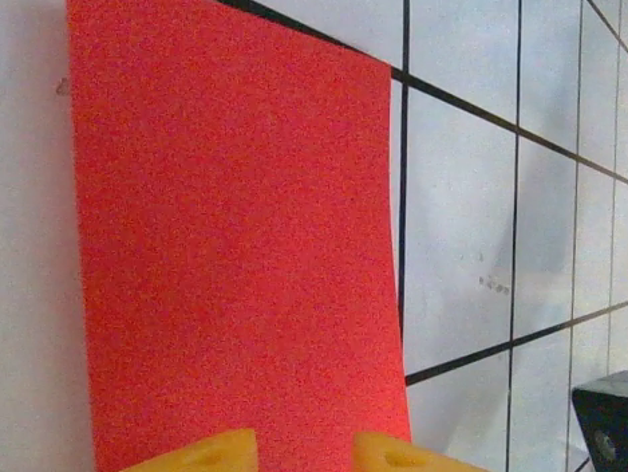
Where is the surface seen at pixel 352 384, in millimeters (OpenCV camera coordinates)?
(11, 43, 151)

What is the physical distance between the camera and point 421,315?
0.186m

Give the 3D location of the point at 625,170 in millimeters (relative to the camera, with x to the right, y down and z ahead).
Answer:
(252, -52, 437)

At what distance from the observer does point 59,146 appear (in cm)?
9.0

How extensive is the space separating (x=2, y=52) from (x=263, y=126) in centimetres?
5.6

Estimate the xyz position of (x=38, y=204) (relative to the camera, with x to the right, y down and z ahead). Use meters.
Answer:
(-0.046, -0.005, 0.087)

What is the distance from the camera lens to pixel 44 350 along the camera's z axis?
8.8 cm

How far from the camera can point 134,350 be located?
9.9cm

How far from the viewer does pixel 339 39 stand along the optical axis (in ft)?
0.490

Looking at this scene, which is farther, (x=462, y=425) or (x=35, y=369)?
(x=462, y=425)

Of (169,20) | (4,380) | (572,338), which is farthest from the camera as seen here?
(572,338)

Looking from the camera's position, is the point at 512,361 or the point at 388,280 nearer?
the point at 388,280

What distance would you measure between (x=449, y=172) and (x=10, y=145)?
0.502 feet

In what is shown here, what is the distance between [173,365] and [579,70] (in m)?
0.317

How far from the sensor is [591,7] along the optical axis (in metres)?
0.346

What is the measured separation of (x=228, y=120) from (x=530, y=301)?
0.208 metres

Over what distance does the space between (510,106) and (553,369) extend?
0.152m

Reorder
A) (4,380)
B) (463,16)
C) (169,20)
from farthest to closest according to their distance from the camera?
1. (463,16)
2. (169,20)
3. (4,380)

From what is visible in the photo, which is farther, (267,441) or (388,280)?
(388,280)

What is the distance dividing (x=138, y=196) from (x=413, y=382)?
0.398 ft

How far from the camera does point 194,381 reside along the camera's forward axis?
0.359 feet

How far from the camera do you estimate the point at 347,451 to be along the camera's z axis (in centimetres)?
14.7

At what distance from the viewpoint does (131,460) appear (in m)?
0.098
